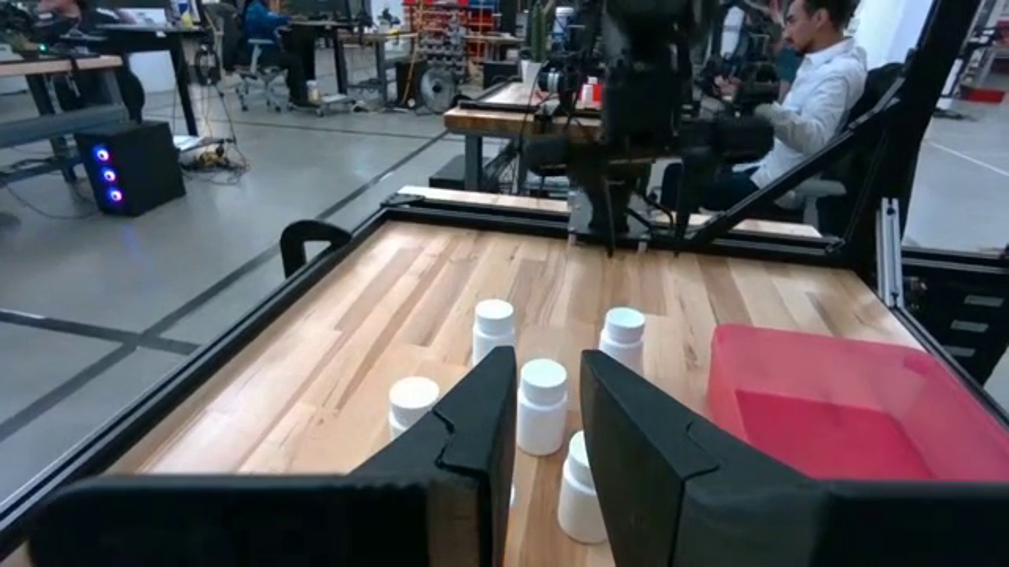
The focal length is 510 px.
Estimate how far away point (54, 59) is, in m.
2.691
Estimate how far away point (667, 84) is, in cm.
33.3
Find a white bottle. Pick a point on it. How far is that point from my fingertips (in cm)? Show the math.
Where the fingertips would meet: at (555, 376), depth: about 11.0 cm
White bottle: at (544, 375), depth: about 39.2 cm
Ahead = object depth - fingertip depth = 39.2 - 11.0 = 28.2 cm
Right of the fingertips: about 1.8 cm
Down from the fingertips: about 4.8 cm
Total distance = sqrt(ahead^2 + right^2 + down^2) = sqrt(28.2^2 + 1.8^2 + 4.8^2) = 28.7 cm
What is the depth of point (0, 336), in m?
1.906
